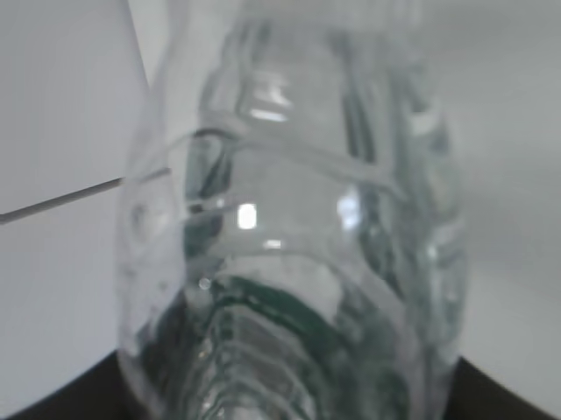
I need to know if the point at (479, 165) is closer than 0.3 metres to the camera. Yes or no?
Yes

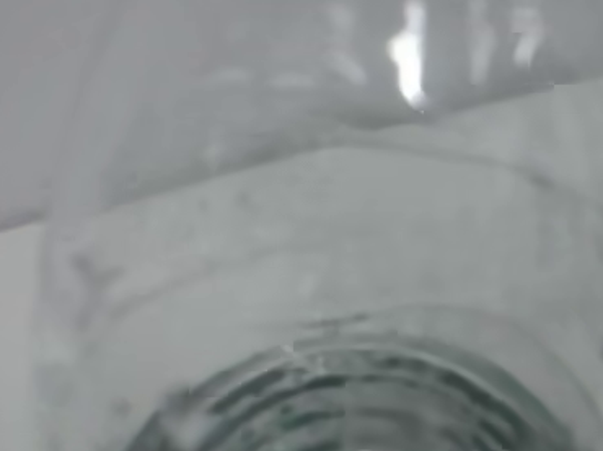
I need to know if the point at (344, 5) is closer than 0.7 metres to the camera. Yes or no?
Yes

